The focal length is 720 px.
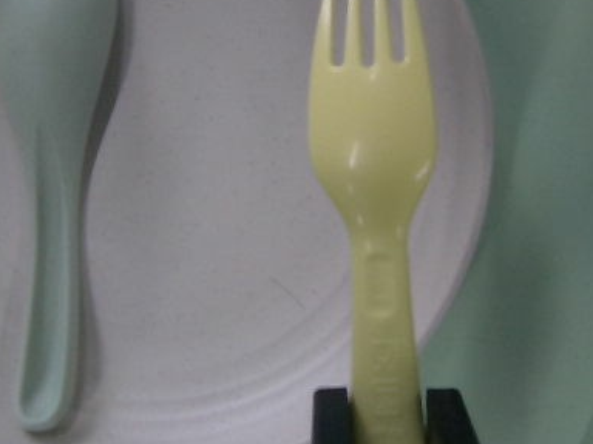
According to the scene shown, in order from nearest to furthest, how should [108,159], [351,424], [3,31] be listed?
[351,424], [3,31], [108,159]

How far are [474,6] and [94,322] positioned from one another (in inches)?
6.27

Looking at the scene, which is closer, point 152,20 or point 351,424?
point 351,424

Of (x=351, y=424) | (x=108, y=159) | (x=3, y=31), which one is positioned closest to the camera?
(x=351, y=424)

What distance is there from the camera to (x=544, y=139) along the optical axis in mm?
235

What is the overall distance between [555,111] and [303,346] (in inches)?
4.47

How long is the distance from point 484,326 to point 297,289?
0.213 feet

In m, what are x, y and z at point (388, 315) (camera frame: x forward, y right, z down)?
(0.159, 0.020, 0.021)

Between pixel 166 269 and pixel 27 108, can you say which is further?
pixel 166 269

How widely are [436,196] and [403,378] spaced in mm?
80

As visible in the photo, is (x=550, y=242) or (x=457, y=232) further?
(x=550, y=242)

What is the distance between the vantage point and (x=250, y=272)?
23.3cm

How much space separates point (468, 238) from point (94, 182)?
11.7 centimetres

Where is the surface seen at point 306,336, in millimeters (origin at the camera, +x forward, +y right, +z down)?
(233, 3, 37)

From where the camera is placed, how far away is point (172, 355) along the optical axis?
9.25 inches

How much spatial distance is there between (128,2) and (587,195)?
162 mm

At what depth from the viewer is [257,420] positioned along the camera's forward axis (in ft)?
0.742

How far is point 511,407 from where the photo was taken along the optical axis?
246 mm

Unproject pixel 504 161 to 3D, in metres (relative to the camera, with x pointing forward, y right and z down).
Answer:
(0.235, 0.069, -0.020)

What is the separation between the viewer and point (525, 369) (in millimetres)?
244

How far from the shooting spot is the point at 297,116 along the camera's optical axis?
0.746 ft

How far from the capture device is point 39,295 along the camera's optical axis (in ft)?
0.747

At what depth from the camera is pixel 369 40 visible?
190 mm
